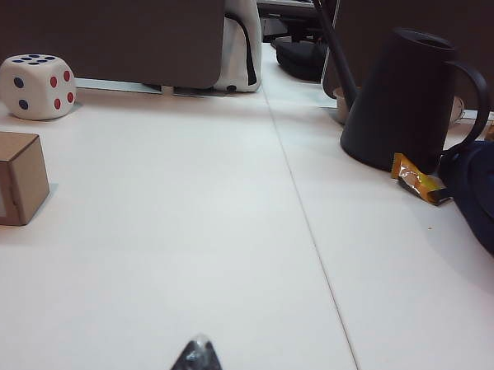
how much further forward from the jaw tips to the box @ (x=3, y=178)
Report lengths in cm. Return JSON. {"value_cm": 22.2}
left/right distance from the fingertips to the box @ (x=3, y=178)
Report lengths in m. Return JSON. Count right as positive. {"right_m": -0.197}
